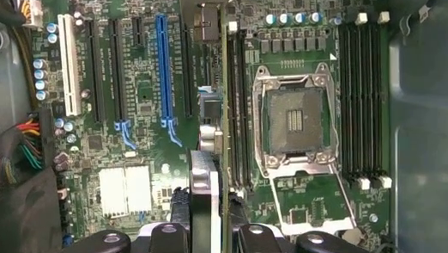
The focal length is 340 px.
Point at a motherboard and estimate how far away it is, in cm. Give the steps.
Pixel: (128, 76)
Opposite edges: (41, 101), (387, 89)
Size in pixels = sqrt((387 - 41)^2 + (101 - 89)^2) = 346 px
Actual size ≈ 31.6 cm
Distance = focal length * actual size / size in pixels = 340 * 31.6 / 346 = 31.1 cm
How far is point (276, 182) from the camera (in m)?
0.314
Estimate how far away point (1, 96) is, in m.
0.255
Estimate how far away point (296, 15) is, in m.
0.294
